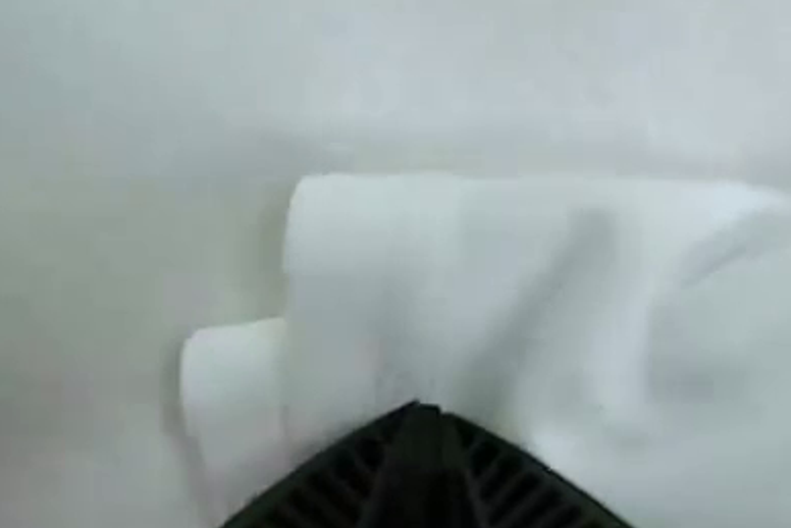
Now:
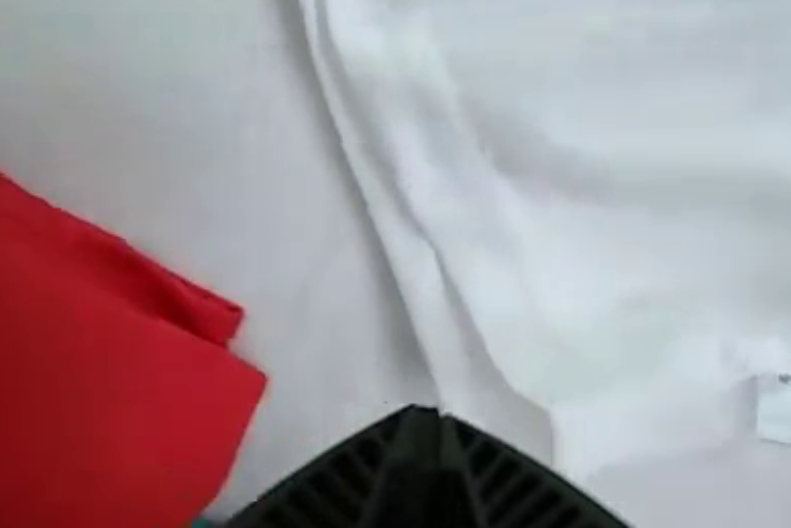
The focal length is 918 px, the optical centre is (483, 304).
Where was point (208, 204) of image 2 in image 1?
out of view
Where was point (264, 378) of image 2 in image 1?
out of view
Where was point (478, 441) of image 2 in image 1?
on the gripper
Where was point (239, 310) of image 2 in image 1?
out of view
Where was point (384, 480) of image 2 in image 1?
on the gripper
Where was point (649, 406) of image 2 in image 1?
out of view
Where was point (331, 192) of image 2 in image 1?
out of view
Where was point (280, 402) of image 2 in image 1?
out of view
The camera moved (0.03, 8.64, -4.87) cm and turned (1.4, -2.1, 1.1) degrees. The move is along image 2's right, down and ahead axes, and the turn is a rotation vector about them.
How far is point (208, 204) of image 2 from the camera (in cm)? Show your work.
Same point in image 1: out of view, so can't triangulate
Estimated depth ≈ 19.1 cm
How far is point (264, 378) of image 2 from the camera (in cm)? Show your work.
Same point in image 1: out of view, so can't triangulate
Estimated depth ≈ 19.8 cm
